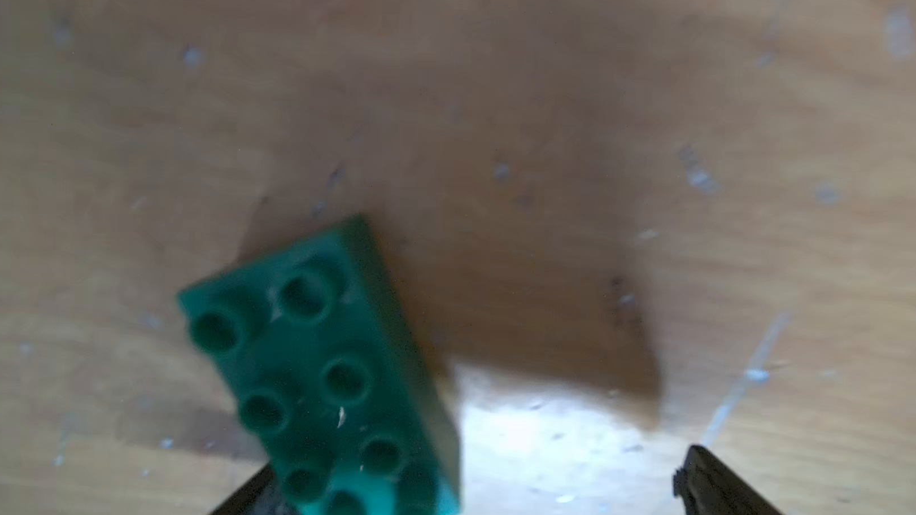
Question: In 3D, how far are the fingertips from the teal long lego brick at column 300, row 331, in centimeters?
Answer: That's about 5.5cm.

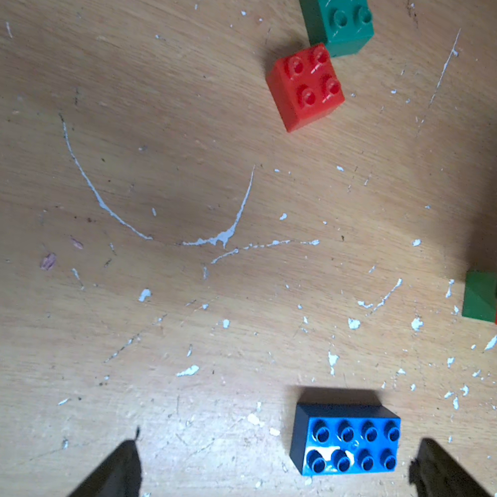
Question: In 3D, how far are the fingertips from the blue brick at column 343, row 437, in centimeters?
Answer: That's about 12.1cm.

